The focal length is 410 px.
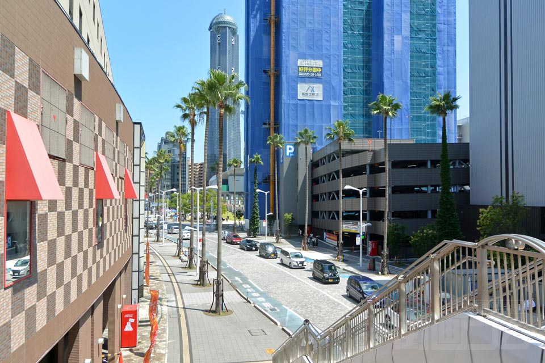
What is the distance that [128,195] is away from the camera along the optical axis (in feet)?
60.1

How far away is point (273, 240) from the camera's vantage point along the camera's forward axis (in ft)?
225

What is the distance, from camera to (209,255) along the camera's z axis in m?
49.6

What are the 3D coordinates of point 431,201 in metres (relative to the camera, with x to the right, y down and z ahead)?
(18.61, 2.36, 47.81)

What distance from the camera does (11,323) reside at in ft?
19.6

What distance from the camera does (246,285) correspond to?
32312mm

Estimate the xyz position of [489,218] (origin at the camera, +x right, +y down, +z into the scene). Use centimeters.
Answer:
(1780, 305, 3341)

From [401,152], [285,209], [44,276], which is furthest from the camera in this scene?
[285,209]

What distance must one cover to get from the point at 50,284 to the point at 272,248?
40879 millimetres

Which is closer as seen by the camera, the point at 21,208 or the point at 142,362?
the point at 21,208

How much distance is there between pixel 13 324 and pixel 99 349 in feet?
29.9

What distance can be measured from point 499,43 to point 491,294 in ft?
138

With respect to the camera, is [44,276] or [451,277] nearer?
[451,277]

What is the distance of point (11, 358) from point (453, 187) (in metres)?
50.8

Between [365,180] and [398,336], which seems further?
[365,180]

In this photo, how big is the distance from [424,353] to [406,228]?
131ft

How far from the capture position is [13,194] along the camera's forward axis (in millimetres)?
5797

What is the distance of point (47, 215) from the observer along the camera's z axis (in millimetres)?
7488

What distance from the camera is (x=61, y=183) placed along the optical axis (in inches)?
329

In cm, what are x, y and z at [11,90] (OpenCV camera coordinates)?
(-381, -133, 594)

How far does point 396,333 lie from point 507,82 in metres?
39.0

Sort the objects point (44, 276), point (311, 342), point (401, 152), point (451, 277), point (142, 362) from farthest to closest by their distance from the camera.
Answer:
point (401, 152), point (142, 362), point (311, 342), point (44, 276), point (451, 277)

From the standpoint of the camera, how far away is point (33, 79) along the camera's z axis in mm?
6770
